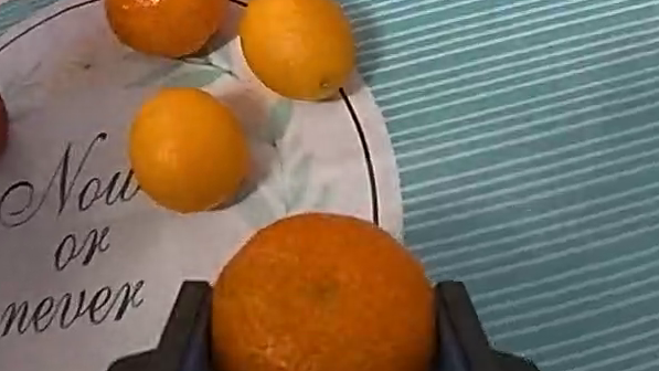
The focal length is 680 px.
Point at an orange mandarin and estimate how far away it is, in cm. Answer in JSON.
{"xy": [326, 327], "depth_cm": 9.5}
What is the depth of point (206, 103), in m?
0.18
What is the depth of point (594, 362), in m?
0.14
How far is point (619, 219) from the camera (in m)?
0.16
